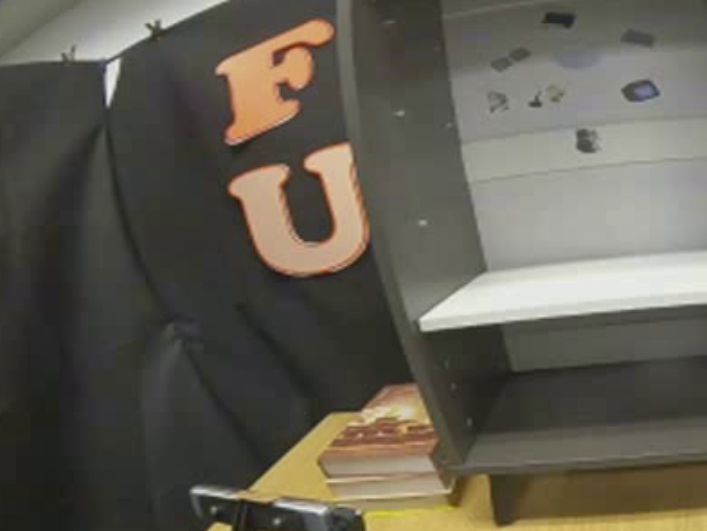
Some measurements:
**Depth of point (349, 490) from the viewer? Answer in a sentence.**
Relative to the camera, point (349, 490) sits at a depth of 28.6 in.

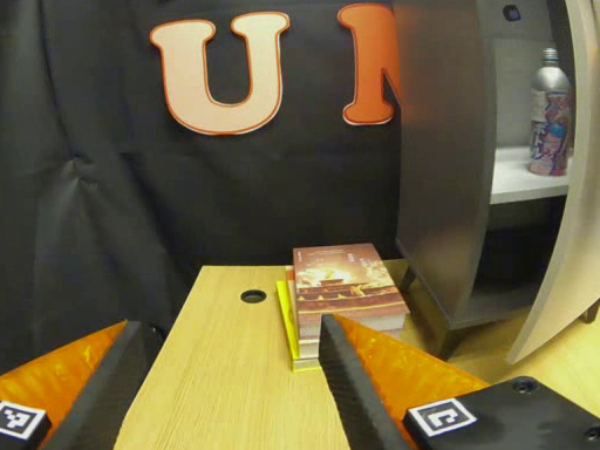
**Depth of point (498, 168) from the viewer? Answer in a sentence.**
Relative to the camera, point (498, 168) sits at a depth of 22.2 in.

